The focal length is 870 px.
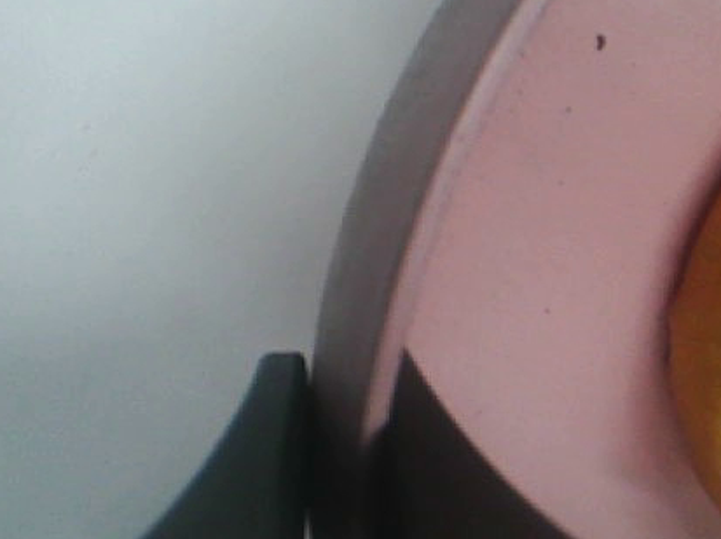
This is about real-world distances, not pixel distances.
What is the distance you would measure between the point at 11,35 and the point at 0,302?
0.060 metres

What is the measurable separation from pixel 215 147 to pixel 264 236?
0.091ft

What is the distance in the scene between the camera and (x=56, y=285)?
0.201 m

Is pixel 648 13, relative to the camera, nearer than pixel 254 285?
Yes

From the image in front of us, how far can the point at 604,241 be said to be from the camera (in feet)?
0.464

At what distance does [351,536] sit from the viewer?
0.088m

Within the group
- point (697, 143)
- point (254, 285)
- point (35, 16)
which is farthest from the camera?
point (254, 285)

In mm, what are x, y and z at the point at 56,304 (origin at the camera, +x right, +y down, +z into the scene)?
(-71, 8, 202)

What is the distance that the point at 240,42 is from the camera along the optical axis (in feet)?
0.682

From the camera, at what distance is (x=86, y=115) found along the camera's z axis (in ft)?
0.633

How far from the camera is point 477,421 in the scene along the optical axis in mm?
134

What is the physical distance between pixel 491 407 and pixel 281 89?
11.3 cm

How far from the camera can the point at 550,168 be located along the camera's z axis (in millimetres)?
129

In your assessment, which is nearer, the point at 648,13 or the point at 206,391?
the point at 648,13

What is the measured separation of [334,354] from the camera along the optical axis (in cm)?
10.0

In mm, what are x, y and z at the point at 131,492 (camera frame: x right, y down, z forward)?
(-59, 57, 230)

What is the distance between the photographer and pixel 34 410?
209mm

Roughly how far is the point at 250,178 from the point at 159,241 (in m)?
0.028

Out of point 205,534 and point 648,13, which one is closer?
point 205,534

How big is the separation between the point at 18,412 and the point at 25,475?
17 millimetres

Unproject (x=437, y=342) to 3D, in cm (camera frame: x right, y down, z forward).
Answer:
(1.1, 1.0, 12.5)

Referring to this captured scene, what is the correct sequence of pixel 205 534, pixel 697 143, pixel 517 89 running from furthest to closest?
pixel 697 143 > pixel 517 89 > pixel 205 534
